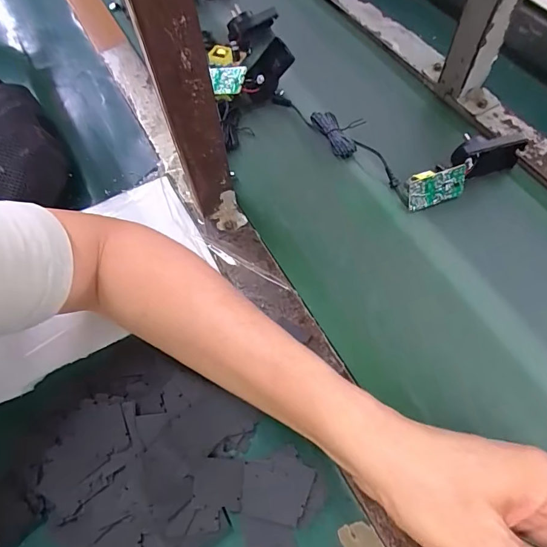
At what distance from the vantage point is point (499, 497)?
20.9 cm

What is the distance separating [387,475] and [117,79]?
605 millimetres

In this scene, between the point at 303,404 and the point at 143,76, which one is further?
the point at 143,76

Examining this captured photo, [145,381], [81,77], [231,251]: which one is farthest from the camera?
[81,77]

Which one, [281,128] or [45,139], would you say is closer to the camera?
[45,139]

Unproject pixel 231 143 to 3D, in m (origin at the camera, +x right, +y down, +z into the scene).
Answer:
(-0.051, -0.158, 0.503)

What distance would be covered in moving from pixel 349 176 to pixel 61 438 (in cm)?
37.8

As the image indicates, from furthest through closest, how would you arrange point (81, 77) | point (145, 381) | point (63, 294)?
point (81, 77) > point (145, 381) > point (63, 294)

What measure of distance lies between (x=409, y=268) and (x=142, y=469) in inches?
11.72

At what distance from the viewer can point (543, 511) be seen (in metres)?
0.21

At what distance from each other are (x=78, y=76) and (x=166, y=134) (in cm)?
19.9

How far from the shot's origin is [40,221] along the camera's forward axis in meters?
0.30

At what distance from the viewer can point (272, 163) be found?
1.602 feet

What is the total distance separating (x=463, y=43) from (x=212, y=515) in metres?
0.54

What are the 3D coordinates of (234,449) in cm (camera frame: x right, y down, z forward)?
(-3.2, 14.2, 33.5)

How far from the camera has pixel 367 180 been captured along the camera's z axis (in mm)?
467

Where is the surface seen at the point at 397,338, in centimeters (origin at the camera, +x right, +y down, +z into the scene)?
(11.4, 6.0, 38.1)

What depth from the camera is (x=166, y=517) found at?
30.2 cm

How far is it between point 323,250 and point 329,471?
21.1cm

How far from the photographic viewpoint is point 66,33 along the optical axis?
0.70m

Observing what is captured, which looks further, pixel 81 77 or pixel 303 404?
pixel 81 77

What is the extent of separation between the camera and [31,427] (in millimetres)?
338

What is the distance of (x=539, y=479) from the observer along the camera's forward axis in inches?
8.46
